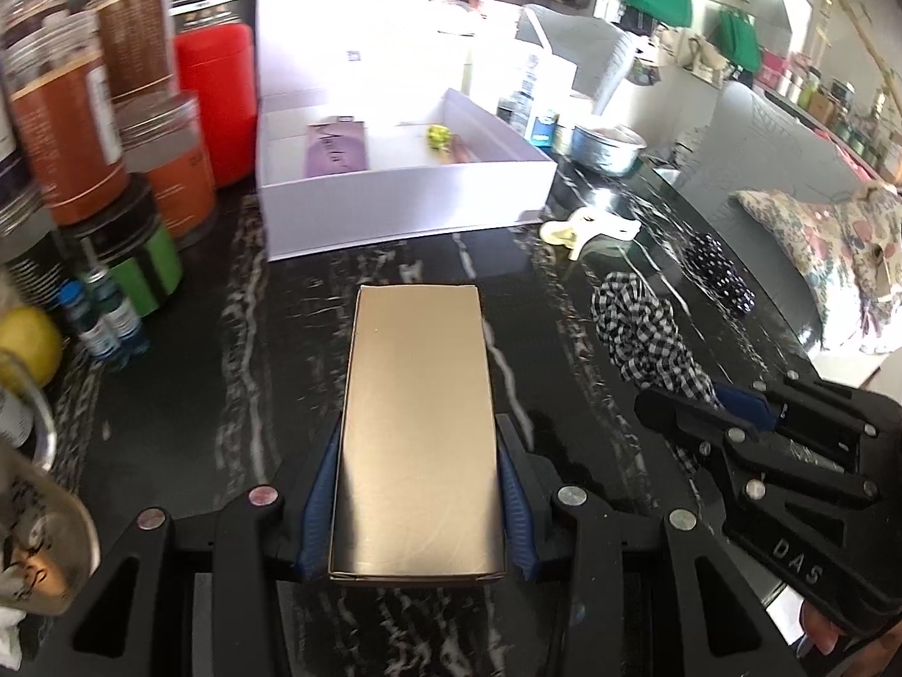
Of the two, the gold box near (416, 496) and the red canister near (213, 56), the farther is the red canister.
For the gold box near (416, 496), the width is 4.4 cm.
